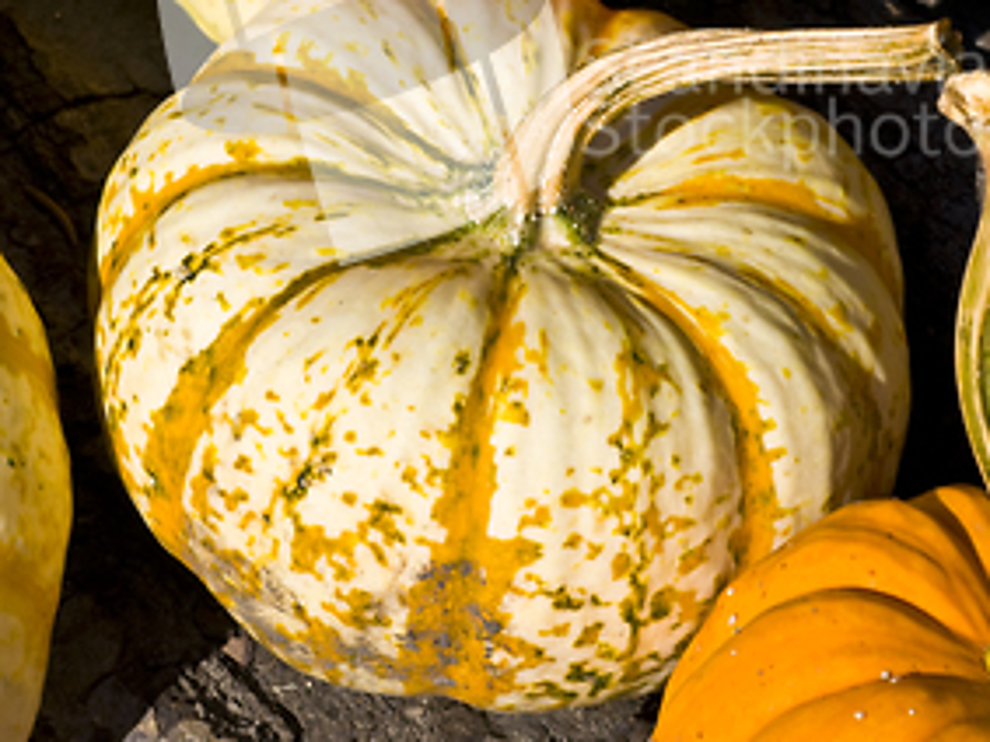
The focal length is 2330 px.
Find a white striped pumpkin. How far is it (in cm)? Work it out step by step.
Position in the image: (484, 341)
Edges: (106, 285), (904, 397)
Size in pixels = √((904 - 106)² + (397 - 285)²) = 806 px
Actual size ≈ 10.3 cm
Depth = focal length × actual size / size in pixels = 2330 × 10.3 / 806 = 29.8 cm
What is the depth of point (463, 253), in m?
0.304
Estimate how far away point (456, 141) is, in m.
0.317
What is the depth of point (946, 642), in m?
0.279
